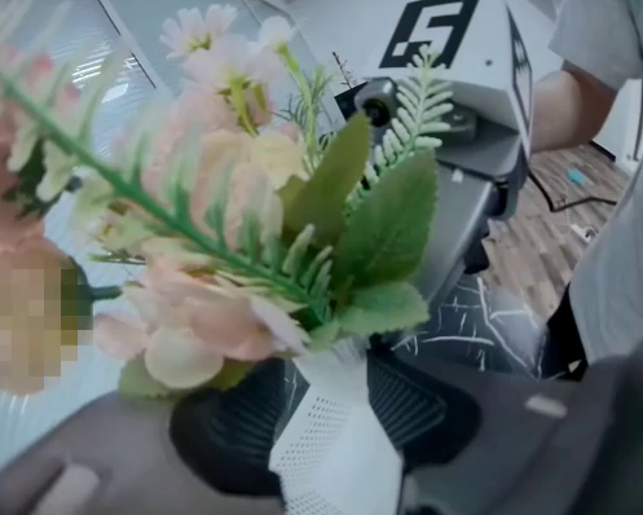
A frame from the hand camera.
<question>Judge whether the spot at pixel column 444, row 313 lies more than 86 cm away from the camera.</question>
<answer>Nope</answer>
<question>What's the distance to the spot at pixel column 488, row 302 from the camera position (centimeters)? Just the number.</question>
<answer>42.0</answer>
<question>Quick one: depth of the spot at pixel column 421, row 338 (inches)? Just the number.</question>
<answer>17.4</answer>
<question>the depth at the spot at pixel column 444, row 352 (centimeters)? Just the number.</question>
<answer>39.6</answer>
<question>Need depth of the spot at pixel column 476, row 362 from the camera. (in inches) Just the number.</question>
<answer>13.6</answer>
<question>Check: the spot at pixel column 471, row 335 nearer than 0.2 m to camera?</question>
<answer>Nope</answer>
